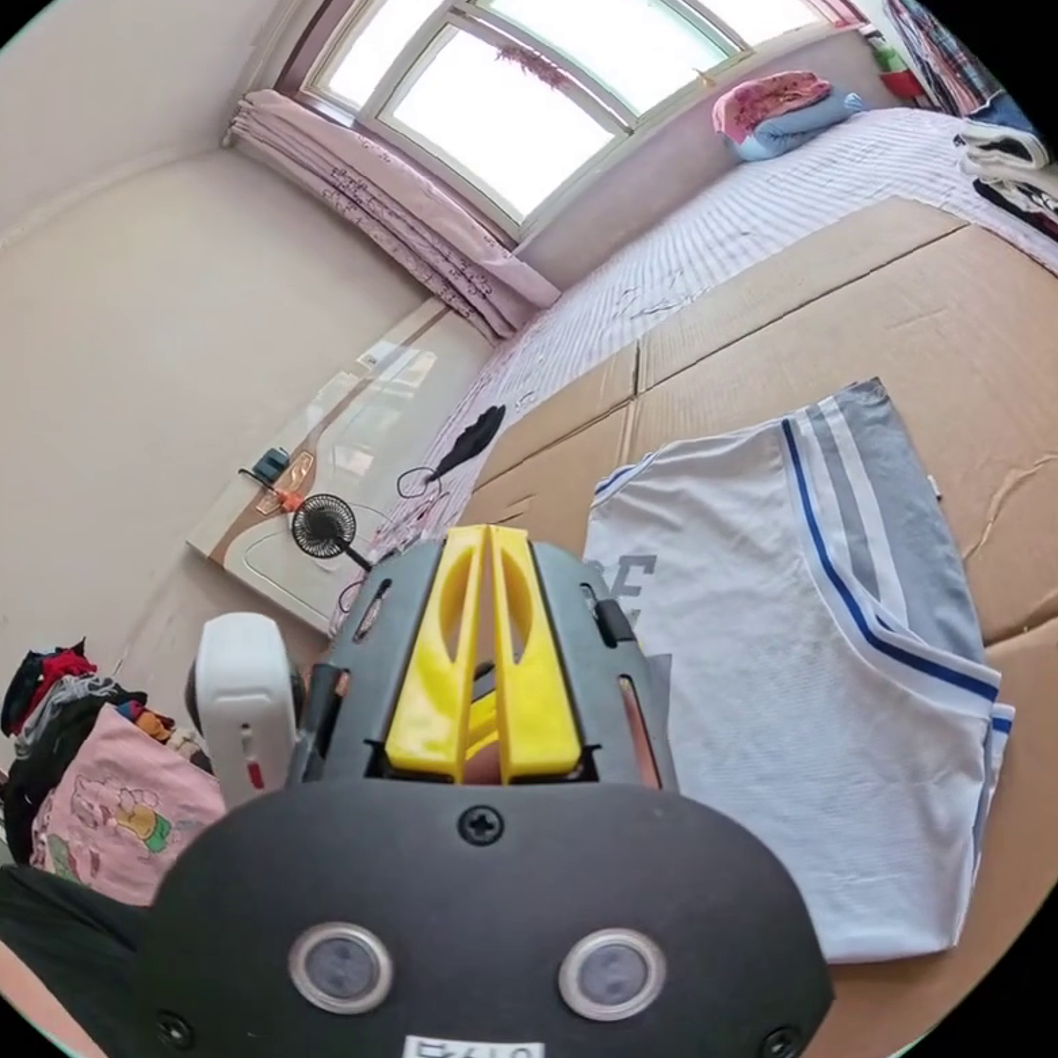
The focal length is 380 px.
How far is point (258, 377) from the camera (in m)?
1.87
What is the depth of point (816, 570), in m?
0.25
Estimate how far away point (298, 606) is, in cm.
155.6
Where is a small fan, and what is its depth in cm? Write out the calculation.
Position in the image: (324, 524)
Edge pixels: (327, 558), (343, 500)
Size in the image = √((343 − 327)² + (558 − 500)²) = 60 px
True size ≈ 22.4 cm
Distance = focal length × true size ÷ size in the image = 380 × 22.4 ÷ 60 = 141.9 cm
